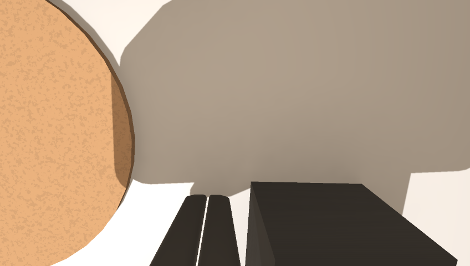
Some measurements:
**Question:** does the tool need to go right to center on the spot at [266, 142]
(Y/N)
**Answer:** Y

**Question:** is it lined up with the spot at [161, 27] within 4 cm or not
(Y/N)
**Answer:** N

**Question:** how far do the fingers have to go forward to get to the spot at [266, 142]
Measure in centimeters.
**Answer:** 0.8 cm

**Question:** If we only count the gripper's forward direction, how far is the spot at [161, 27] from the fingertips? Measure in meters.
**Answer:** 0.012 m

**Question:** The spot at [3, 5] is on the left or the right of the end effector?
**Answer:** Left

